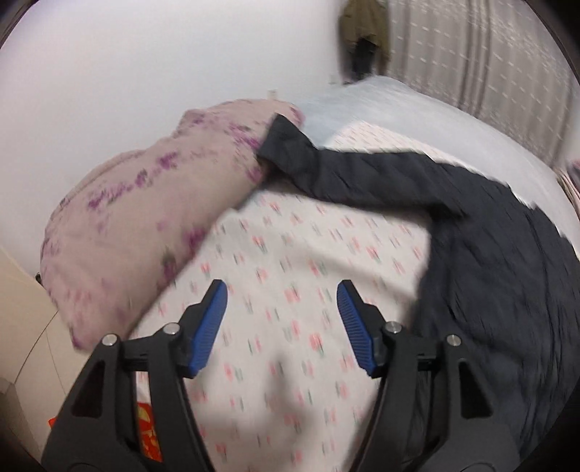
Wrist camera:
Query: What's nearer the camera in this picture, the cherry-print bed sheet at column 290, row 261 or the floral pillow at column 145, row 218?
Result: the floral pillow
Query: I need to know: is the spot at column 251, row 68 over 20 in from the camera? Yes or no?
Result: yes
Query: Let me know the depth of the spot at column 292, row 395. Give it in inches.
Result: roughly 6.2 in
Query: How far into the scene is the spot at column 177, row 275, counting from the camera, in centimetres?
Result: roughly 23.0 cm
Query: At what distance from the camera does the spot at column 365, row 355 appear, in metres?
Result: roughly 0.070 m
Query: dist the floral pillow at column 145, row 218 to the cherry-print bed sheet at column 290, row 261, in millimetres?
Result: roughly 170 mm
